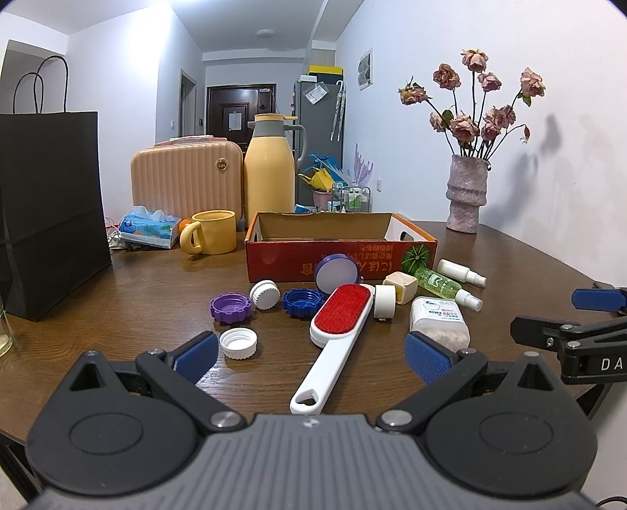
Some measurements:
(1) Find a brush. Give the pixel, then the depth in inches. It may not be in the frame, in which case answer 'none'.
Solution: 340,319, 13 inches
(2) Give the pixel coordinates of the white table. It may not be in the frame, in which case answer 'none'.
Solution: none
(3) Let me check the distance from the surface at 201,266 to the surface at 398,464. [inches] Roughly is fine. Just the number.
Solution: 21
(4) The box located at 336,247 is how far from the camera, in inches? Roughly is fine. Just the number. It may not be in the frame, in which case answer 'none'.
Solution: 18
